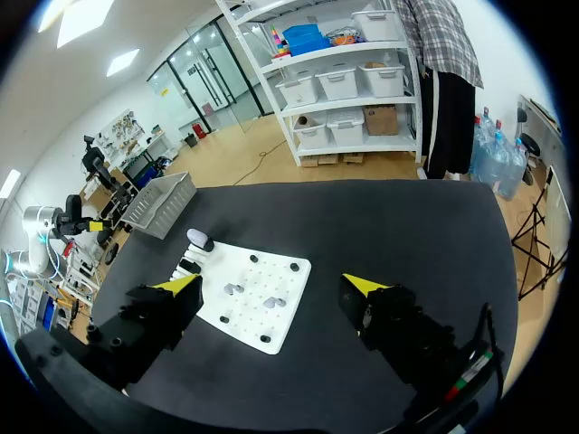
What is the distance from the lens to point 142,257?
49.5 centimetres

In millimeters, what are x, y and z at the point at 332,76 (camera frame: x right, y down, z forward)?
(386, -949, 1065)

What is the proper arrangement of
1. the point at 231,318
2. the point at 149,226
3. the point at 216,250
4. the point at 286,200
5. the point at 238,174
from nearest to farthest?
the point at 231,318 < the point at 216,250 < the point at 286,200 < the point at 149,226 < the point at 238,174

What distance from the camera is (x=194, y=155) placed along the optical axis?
350.7 centimetres

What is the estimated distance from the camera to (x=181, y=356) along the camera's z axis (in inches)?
9.57

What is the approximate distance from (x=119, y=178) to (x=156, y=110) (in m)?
2.237

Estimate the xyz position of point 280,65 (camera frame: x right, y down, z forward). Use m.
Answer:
(0.025, -1.085, 1.126)

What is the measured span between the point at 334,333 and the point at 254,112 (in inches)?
157.65

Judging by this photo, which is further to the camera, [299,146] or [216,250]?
[299,146]

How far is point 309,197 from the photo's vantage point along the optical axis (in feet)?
1.304

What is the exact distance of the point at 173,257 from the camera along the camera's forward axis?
1.434 feet

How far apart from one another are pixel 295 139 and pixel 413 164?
1189 millimetres

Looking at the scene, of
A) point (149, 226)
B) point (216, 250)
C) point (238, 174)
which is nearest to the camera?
point (216, 250)

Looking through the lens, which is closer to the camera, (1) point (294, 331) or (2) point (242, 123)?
(1) point (294, 331)

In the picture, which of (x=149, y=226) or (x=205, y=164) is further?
(x=205, y=164)

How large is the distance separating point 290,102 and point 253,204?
1298 millimetres

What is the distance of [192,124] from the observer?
4.173m

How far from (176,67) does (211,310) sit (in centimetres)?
492.2

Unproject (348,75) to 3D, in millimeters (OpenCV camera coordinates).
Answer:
(495, -944, 1019)

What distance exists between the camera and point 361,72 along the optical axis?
1.054m

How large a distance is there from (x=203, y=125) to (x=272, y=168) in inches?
128.06

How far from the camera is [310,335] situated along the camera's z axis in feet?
0.711

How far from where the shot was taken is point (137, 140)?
330.3cm
